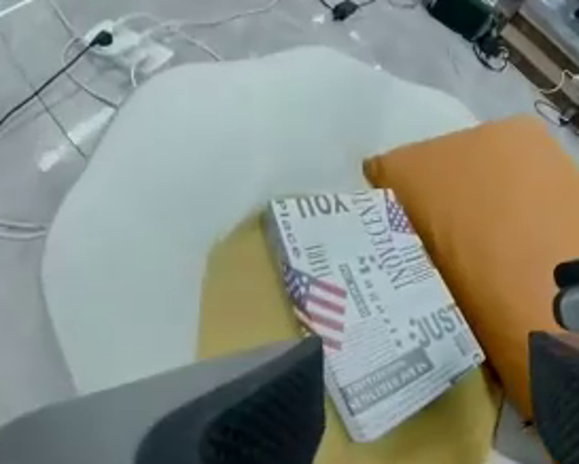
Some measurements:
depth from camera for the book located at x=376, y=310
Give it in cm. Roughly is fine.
about 30 centimetres
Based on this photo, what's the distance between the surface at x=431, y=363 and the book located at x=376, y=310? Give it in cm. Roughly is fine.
about 8 centimetres
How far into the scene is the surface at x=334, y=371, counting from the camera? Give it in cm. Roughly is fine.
about 27 centimetres
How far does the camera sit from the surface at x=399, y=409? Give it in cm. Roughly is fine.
about 26 centimetres
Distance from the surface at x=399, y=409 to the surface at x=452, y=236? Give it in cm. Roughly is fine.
about 21 centimetres
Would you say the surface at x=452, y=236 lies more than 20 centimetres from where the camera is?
yes
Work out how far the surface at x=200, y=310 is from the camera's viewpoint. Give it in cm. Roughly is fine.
about 32 centimetres
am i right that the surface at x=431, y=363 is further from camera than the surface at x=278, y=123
no
